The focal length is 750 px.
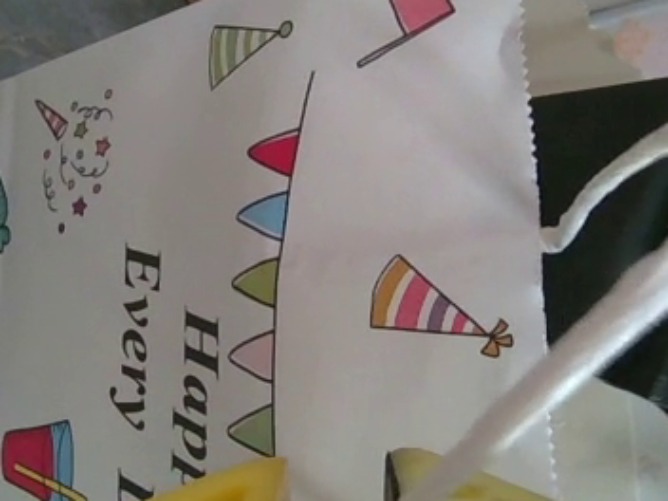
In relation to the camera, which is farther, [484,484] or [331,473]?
[331,473]

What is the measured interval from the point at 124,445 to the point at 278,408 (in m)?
0.05

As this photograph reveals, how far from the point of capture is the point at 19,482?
0.674 ft

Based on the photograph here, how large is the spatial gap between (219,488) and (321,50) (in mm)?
106

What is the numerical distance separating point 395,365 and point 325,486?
1.12 inches

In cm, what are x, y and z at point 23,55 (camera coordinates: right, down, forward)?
(-15.1, -9.5, 35.8)

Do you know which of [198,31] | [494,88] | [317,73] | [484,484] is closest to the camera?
[484,484]

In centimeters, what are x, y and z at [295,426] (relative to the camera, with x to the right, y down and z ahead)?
(-0.8, 3.6, 15.5)

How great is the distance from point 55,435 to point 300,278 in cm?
8.9

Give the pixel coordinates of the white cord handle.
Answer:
(634, 310)

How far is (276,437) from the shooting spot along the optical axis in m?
0.16

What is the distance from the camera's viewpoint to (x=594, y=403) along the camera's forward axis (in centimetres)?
23.1

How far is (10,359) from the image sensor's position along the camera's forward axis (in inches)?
8.50

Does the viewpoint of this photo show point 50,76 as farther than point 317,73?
Yes

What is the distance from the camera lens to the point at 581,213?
0.13m

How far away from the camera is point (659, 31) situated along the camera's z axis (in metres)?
0.81

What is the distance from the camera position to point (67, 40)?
0.38 metres

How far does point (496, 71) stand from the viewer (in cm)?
13.9
